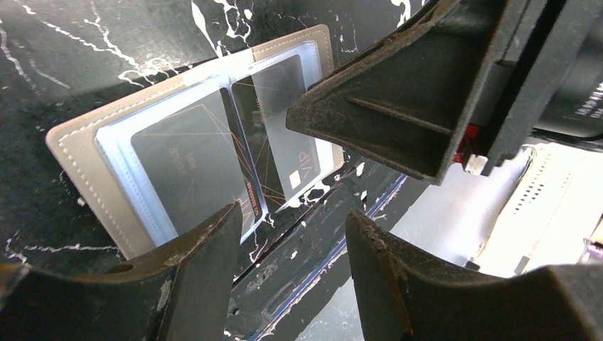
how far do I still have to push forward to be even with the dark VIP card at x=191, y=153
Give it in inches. 0.9 in.
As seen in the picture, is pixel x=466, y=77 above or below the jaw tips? Above.
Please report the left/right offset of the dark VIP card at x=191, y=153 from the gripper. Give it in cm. Left: 4.9 cm.
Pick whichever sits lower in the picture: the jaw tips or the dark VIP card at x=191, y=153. The jaw tips.
